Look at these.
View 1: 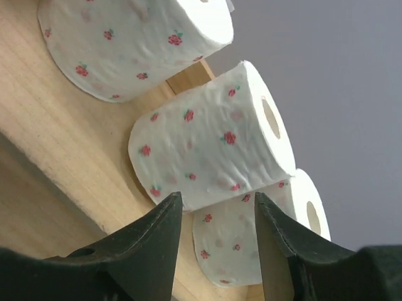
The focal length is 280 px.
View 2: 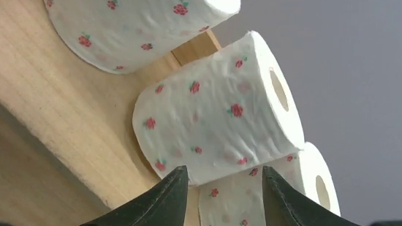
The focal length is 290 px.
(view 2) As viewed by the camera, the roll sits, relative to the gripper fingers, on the left.
